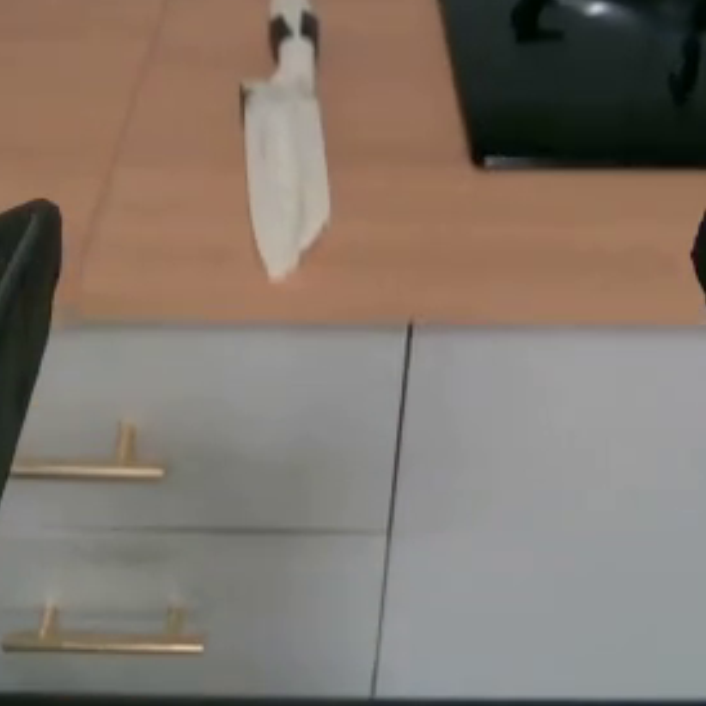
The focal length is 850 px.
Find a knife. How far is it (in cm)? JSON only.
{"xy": [284, 168], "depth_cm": 43.6}
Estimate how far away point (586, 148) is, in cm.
47.1
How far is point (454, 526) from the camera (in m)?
0.565
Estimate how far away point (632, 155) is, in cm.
46.8
